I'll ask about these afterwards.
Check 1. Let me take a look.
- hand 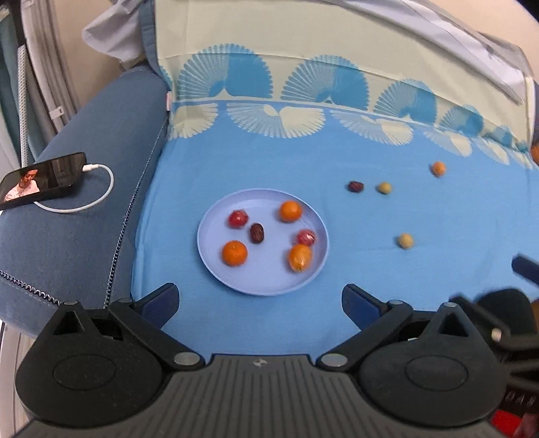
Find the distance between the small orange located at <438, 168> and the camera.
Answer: about 0.515 m
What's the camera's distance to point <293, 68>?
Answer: about 0.589 m
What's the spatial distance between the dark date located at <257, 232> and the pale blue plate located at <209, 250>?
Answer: about 0.077 m
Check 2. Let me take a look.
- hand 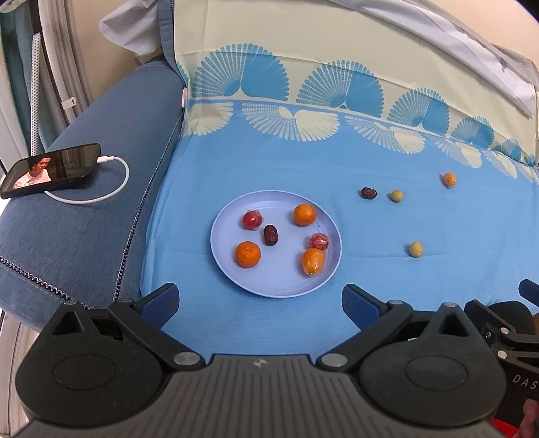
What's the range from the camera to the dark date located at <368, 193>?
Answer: about 0.466 m
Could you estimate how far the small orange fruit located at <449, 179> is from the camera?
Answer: about 0.507 m
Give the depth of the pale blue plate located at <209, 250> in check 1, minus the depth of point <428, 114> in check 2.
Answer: -0.280 m
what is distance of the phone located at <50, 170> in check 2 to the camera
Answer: about 0.232 m
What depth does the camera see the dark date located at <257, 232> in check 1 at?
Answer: about 0.384 m
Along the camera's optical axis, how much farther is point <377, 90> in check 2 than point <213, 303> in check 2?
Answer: about 0.292 m
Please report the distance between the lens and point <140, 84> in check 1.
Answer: about 0.495 m
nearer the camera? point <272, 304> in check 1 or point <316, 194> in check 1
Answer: point <272, 304> in check 1
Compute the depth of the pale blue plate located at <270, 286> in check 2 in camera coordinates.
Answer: about 0.343 m
